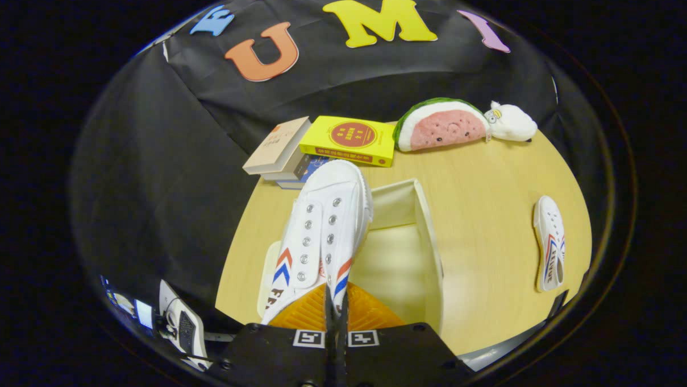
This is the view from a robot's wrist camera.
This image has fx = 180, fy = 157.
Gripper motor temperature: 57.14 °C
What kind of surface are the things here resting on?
They are resting on a light wood-coloured tabletop.

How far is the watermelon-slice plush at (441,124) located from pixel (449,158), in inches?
Approximately 4.4 in

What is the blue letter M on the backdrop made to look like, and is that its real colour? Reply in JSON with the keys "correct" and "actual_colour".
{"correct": false, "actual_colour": "yellow"}

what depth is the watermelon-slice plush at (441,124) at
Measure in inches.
Approximately 15.5 in

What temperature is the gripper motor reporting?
57.14 °C

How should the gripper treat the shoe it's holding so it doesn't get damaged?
Hold it firmly but gently, and lower it slowly so the fabric isn't crushed or scuffed.

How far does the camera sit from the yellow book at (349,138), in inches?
Approximately 19.9 in

